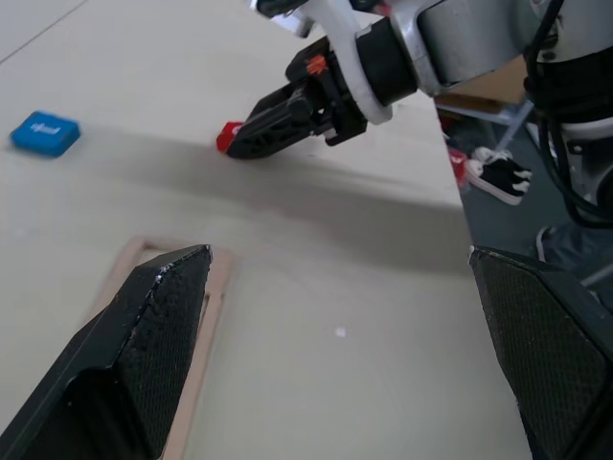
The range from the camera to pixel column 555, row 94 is 0.220 meters.
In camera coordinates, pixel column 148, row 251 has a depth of 0.212 meters.
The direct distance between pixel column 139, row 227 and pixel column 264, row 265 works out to 0.078 meters.
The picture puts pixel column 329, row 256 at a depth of 0.232 meters.
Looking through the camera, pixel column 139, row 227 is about 0.222 meters away.
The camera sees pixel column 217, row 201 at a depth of 0.245 meters.
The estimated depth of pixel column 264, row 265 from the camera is 0.218 meters.
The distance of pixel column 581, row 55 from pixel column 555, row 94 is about 0.023 meters.
